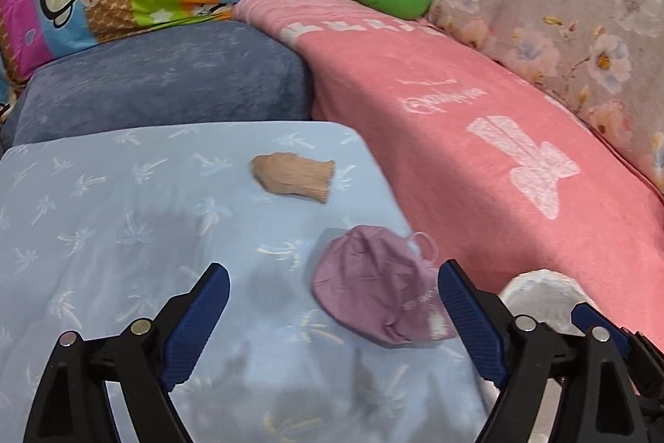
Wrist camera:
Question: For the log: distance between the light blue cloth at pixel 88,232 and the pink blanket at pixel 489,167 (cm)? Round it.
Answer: 53 centimeters

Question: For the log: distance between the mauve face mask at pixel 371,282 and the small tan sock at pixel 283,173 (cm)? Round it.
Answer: 15 centimeters

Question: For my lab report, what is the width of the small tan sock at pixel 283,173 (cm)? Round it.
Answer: 5 centimeters

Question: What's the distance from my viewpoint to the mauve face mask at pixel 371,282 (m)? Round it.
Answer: 0.26 meters

